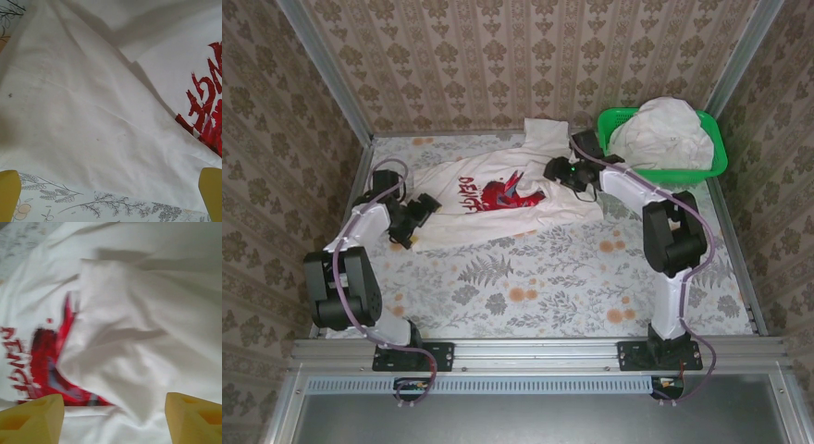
> Need depth of the point at column 142, row 97 from the camera.
About 0.170 meters.
> Distance from camera to the folded cloth at column 77, row 116: does it exceed 0.07 meters? True or false?
True
> Which is nearer to us in this shot, the point at column 132, row 25 or the point at column 175, row 88?
The point at column 132, row 25 is nearer the lens.
> Need depth of the point at column 75, row 121 from the camera.
The camera is 0.146 meters from the point at column 75, row 121.
> Out of the point at column 212, row 7 and the point at column 220, row 90, which one is the farther away?
That's the point at column 220, row 90.
